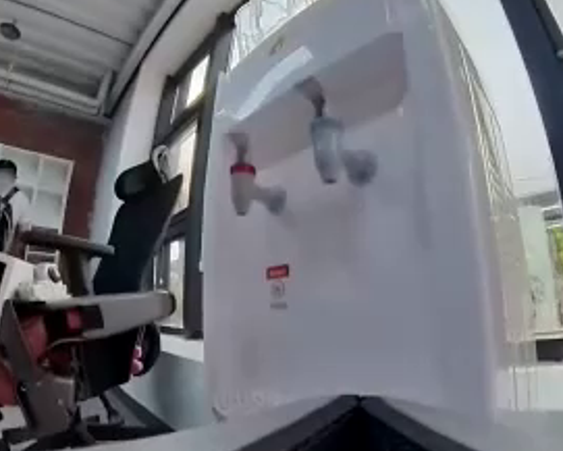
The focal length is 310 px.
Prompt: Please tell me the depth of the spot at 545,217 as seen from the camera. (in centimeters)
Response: It's about 54.5 cm away.

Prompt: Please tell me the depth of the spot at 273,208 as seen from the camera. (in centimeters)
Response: It's about 33.1 cm away.

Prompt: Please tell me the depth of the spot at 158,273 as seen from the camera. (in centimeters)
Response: It's about 224.7 cm away.

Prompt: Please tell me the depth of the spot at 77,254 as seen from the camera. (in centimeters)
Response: It's about 76.9 cm away.

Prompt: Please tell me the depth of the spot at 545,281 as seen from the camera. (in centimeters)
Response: It's about 53.0 cm away.

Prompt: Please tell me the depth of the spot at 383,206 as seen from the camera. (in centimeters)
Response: It's about 22.7 cm away.

